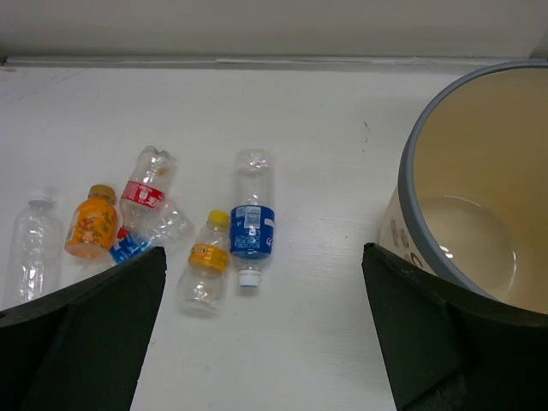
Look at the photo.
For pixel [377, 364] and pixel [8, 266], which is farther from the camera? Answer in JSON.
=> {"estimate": "pixel [8, 266]"}
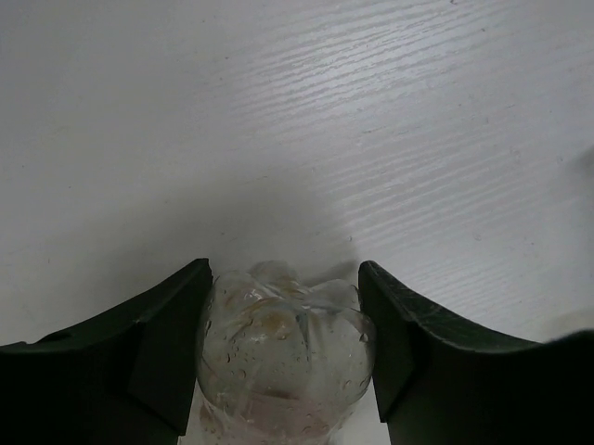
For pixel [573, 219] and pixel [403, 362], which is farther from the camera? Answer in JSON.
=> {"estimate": "pixel [573, 219]"}
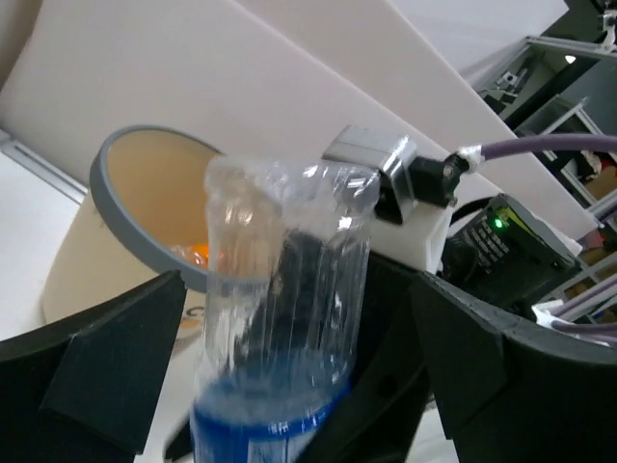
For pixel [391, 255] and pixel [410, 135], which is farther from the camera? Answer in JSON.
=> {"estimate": "pixel [410, 135]"}
